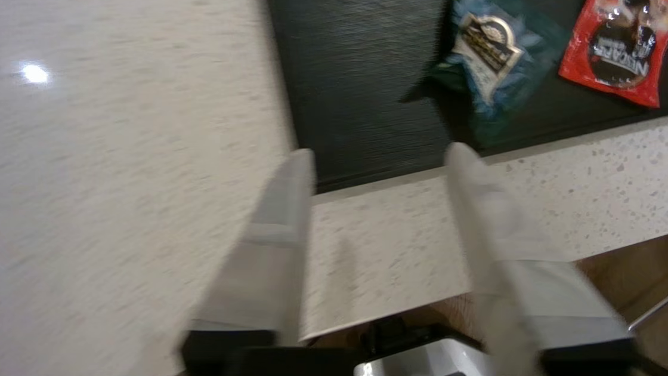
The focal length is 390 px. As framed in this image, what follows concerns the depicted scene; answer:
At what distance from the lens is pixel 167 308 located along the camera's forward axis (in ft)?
0.776

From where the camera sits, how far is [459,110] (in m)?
0.234

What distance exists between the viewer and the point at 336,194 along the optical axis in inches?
9.38

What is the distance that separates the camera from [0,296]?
230mm

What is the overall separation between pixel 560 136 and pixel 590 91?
33mm

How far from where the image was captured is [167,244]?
234 millimetres

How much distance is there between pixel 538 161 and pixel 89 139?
0.894 feet

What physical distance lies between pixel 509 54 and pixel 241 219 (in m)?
0.185

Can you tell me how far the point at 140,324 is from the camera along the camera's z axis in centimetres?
23.6

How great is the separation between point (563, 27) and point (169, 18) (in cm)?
23.5

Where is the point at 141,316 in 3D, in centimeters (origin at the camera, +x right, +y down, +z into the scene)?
(-11.6, 7.7, 23.6)

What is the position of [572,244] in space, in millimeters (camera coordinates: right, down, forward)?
(154, 37, 245)

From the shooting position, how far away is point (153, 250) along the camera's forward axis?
0.767 feet

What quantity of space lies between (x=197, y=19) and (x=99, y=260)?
0.153m

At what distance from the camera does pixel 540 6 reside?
0.755ft

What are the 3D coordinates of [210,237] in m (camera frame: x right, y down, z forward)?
(-0.074, 0.030, 0.235)

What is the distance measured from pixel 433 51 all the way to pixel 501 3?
4.6 centimetres

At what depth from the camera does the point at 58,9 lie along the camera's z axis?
0.727 ft
